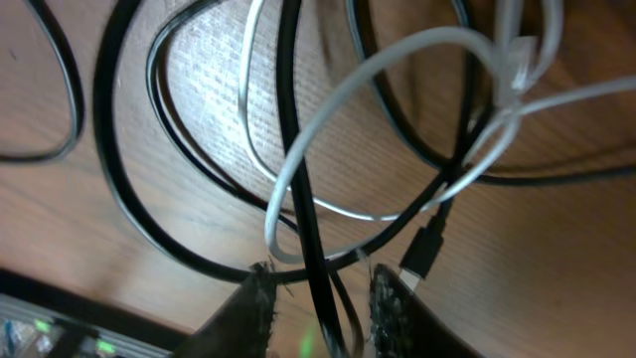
### Tell me how far into the scene pixel x=239, y=323 sits, measured from the camera. A rough figure will do. Answer in a sentence.
It's 64 millimetres away.

### am i right that pixel x=480, y=32 is further from camera than pixel x=587, y=246
Return a boolean.
False

### Give me the depth of pixel x=473, y=176. A rough figure will do. Tell me briefly.
160 millimetres.

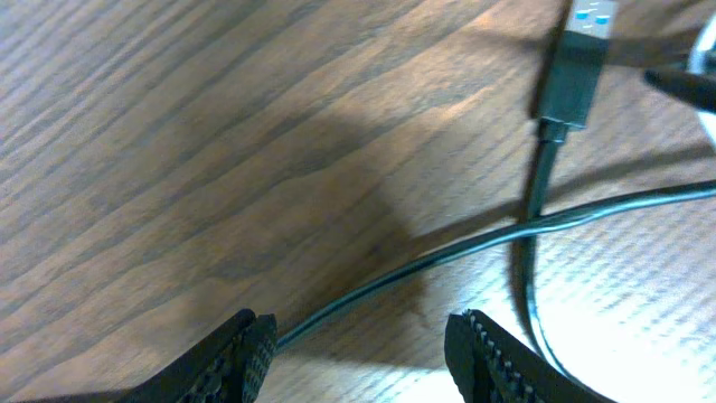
### Tell me how far into the scene pixel x=554, y=84 sits, measured from the camera. A rough figure will do. Answer in a sentence.
It's 109 millimetres away.

### Give me the depth of pixel x=319, y=286. A rough figure will do. Tell me briefly.
120 millimetres.

